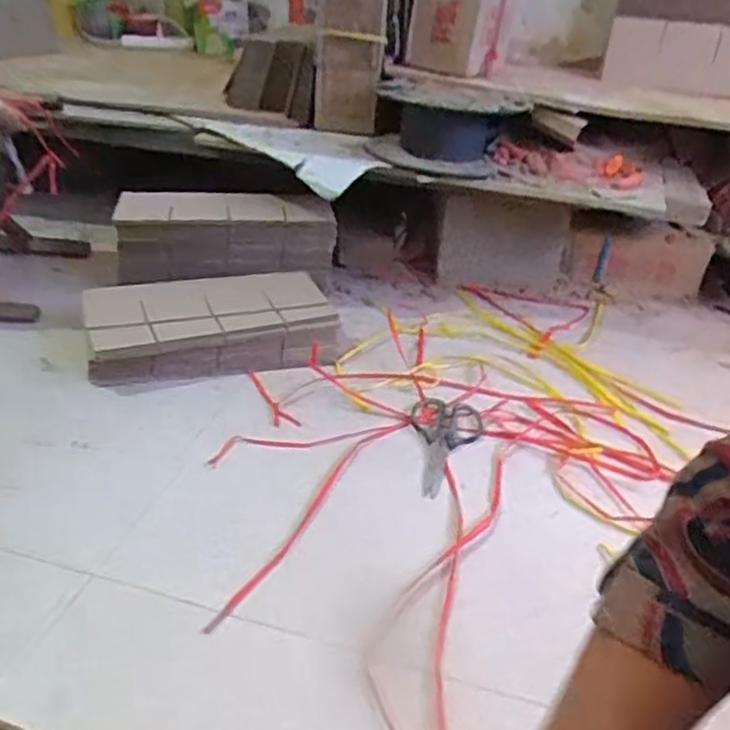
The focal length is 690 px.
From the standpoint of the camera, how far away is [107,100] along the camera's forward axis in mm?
1253

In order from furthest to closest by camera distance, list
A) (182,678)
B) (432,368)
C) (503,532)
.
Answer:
(432,368) → (503,532) → (182,678)

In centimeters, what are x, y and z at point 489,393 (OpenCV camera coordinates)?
(17.5, 4.1, 96.3)

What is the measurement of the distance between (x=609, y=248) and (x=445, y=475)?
656 millimetres

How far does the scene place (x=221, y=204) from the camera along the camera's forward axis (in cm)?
116.5

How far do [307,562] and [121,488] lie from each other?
229 millimetres

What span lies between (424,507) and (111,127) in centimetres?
94.2

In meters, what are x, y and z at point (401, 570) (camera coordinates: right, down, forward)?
(0.036, 0.203, 0.675)

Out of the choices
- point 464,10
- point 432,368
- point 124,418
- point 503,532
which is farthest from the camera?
point 464,10

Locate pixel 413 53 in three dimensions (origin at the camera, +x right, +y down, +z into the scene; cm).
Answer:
(8.3, -53.3, 117.3)

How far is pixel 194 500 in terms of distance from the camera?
0.749 metres

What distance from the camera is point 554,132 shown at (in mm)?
1101

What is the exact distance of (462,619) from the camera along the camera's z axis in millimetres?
639

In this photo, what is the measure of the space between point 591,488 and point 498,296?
0.513 metres

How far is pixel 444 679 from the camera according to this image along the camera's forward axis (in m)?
0.587

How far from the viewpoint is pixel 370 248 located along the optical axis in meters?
1.249

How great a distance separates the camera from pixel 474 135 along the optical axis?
3.531ft

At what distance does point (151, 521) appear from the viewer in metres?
0.715

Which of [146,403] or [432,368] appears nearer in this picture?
[146,403]

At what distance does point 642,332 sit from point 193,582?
0.838 metres

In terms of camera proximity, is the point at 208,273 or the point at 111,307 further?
the point at 208,273

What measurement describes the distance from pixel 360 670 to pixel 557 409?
483 mm

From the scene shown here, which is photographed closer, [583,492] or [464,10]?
[583,492]
